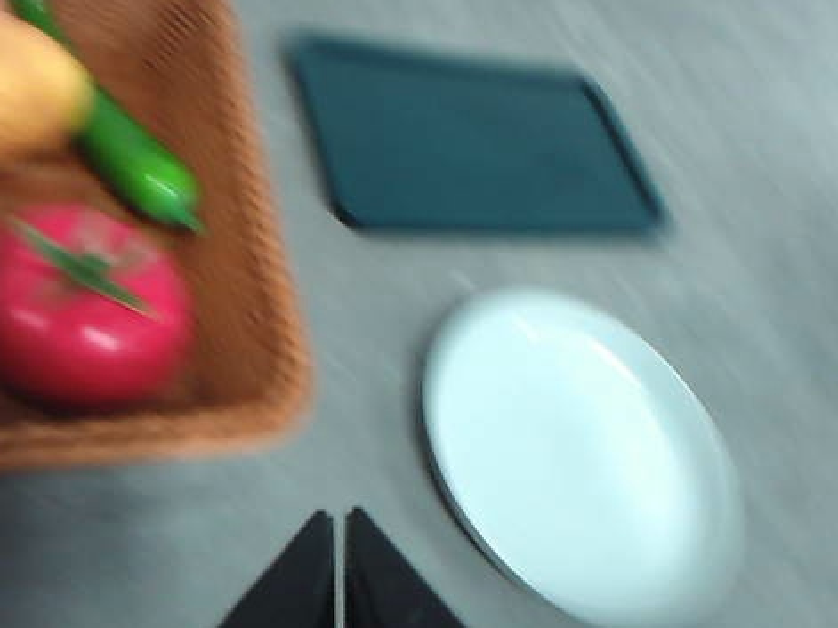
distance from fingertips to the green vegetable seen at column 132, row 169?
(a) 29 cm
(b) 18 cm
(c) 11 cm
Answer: (a) 29 cm
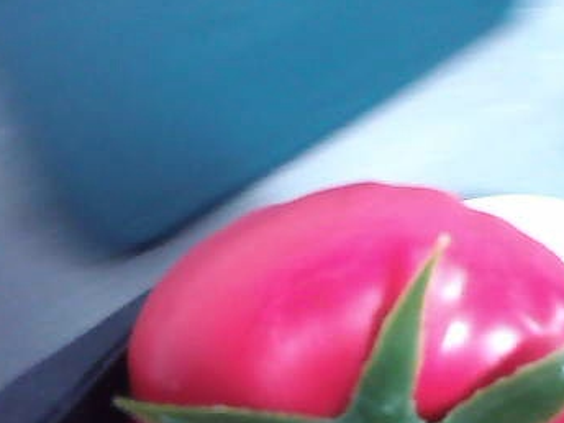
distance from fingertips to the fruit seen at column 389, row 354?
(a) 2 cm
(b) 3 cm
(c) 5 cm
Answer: (b) 3 cm
